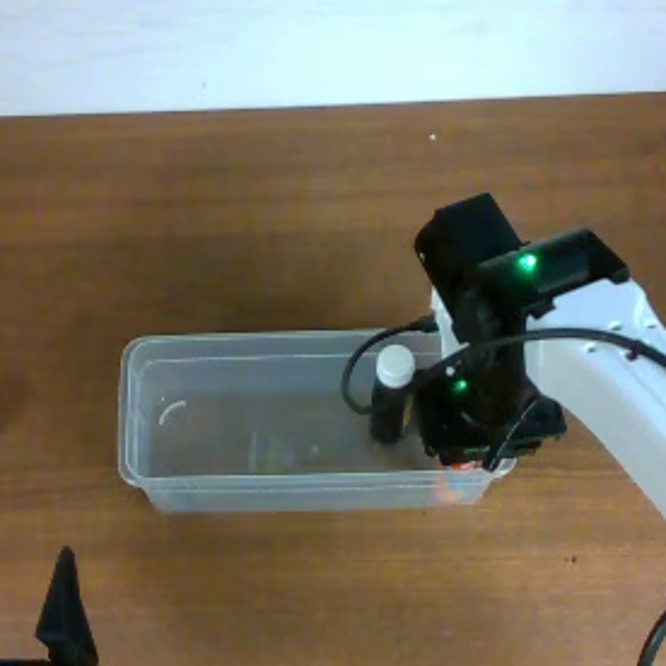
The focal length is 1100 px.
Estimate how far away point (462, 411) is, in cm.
76.3
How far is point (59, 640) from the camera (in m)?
0.696
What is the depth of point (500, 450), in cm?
78.2
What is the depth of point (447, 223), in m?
0.699
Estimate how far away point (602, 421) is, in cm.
57.8
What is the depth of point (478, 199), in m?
0.702
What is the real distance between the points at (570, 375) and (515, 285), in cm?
6.0
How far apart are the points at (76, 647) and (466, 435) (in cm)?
30.2
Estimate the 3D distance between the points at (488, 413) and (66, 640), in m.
0.312
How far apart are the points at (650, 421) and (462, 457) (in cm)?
25.7
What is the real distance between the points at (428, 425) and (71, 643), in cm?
28.3
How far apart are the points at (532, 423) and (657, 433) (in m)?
0.254
